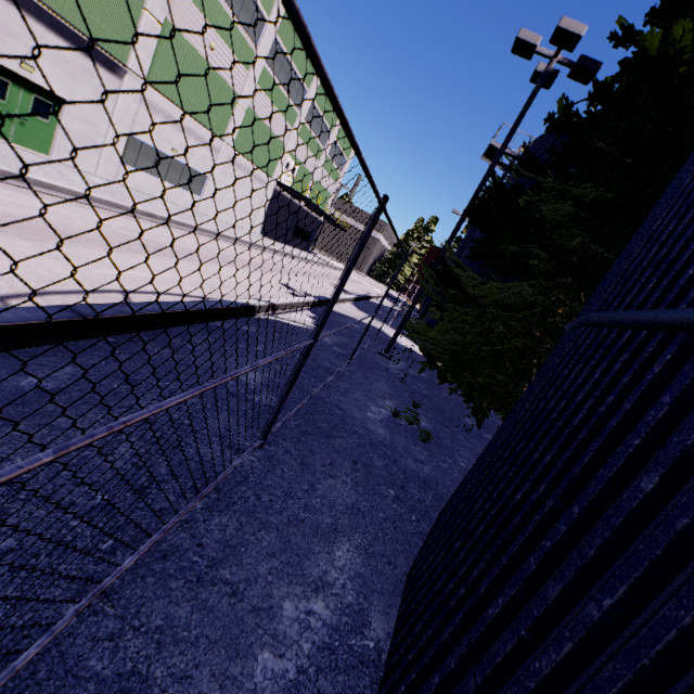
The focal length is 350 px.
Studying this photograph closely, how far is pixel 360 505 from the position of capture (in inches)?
162

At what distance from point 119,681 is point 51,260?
23.0 ft

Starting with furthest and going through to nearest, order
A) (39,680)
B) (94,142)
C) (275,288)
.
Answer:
(94,142) → (275,288) → (39,680)

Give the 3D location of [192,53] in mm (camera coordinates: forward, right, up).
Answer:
(18531, -8252, 15665)

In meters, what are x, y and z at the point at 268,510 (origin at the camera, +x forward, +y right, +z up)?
(3.38, -0.77, -1.59)

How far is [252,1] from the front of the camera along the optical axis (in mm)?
20328

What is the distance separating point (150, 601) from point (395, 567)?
2245 millimetres

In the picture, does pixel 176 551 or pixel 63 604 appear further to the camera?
pixel 176 551

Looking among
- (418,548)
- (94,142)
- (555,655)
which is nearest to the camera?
(555,655)

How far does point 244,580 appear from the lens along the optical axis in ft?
8.67

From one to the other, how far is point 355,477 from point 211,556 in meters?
2.22

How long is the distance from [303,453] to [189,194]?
80.4 feet

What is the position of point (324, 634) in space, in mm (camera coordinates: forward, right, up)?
(2568, -165, -2131)

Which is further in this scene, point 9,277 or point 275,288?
point 275,288

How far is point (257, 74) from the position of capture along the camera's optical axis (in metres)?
23.2

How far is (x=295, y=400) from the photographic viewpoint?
5.75 meters

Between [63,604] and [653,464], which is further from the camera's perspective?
[63,604]

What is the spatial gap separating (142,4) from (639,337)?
2276 cm

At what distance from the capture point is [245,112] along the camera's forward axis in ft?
79.7

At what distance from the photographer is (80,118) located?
50.5ft

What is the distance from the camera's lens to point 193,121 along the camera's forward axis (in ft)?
68.3

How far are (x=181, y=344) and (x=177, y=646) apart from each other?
499 cm

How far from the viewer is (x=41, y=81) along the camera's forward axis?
13555 millimetres
